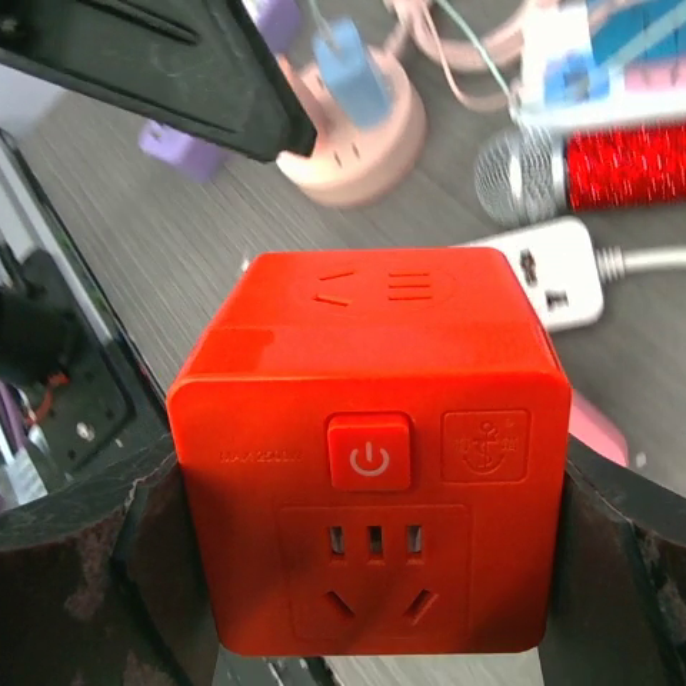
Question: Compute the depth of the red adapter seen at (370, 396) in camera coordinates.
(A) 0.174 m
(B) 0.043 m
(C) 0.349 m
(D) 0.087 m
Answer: D

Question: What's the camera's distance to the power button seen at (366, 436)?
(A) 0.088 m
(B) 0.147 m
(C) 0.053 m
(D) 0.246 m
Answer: A

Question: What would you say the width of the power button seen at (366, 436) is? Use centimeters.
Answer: 1.1 cm

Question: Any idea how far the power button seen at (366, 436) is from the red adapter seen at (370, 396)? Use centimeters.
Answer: 0.6 cm

